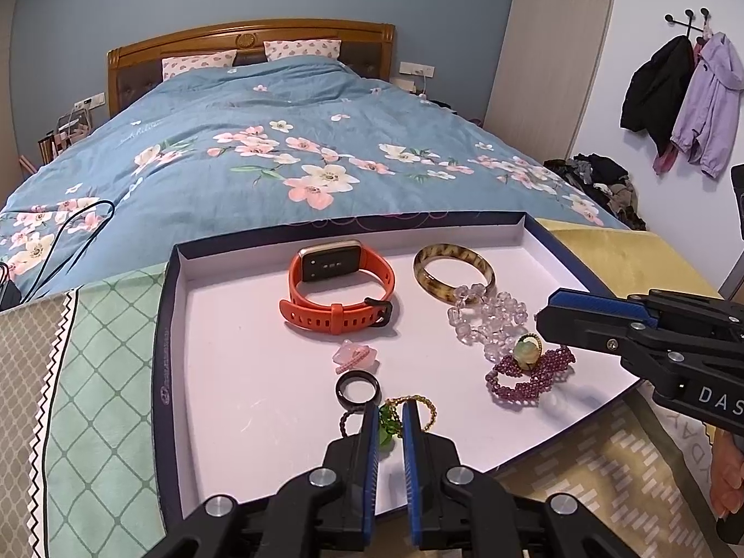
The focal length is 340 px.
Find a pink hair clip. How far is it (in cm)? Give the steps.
Position in the image: (355, 356)
Endpoints: (332, 358), (376, 352)
Span in the image = √((376 − 332)² + (358 − 352)²) = 44 px
True span ≈ 2.4 cm
Depth = focal length × true span ÷ span in the image = 340 × 2.4 ÷ 44 = 18.5 cm
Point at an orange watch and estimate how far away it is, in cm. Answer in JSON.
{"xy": [334, 259], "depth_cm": 21.4}
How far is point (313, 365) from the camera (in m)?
0.176
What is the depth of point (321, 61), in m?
1.357
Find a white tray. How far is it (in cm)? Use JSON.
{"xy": [252, 408], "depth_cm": 15.3}
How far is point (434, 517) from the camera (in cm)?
7.0
